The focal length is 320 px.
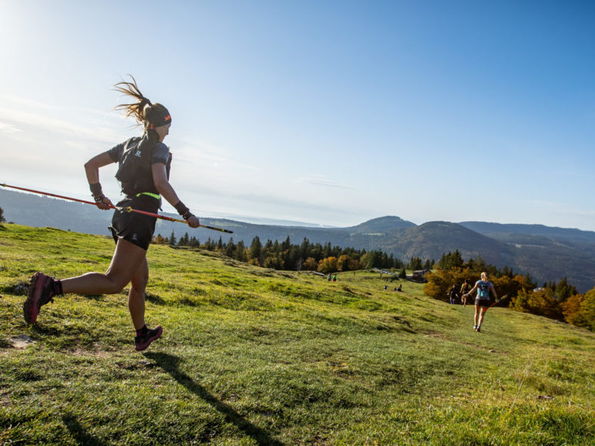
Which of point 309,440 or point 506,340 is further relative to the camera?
point 506,340

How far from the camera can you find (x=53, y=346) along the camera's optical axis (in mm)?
5082

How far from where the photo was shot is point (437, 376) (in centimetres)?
766

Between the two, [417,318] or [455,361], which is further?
[417,318]

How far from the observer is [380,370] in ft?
23.7

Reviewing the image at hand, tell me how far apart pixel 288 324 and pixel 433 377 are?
481 cm

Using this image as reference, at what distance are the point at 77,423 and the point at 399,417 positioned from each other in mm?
4259

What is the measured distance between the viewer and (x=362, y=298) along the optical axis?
29.4m

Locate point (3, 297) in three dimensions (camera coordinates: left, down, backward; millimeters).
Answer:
(6081, 1550, -6569)

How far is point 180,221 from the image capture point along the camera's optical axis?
17.3 feet

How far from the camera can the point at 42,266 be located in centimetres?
1274

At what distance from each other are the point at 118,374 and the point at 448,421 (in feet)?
16.0

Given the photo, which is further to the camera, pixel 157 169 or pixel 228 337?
pixel 228 337

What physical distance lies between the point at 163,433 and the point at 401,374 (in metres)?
5.54

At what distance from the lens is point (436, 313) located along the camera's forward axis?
31.1m

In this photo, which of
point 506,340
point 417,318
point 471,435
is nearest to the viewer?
point 471,435

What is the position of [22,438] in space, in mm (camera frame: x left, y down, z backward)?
(2492, 1959, -2881)

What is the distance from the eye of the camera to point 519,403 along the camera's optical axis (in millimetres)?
5528

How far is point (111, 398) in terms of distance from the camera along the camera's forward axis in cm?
383

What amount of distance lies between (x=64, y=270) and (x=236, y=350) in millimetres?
10462

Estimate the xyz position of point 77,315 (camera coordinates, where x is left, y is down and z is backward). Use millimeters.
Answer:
(4624, 1946, -6666)

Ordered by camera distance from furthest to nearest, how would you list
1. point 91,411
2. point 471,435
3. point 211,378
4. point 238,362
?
point 238,362, point 211,378, point 471,435, point 91,411

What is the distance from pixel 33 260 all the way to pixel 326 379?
50.2 ft
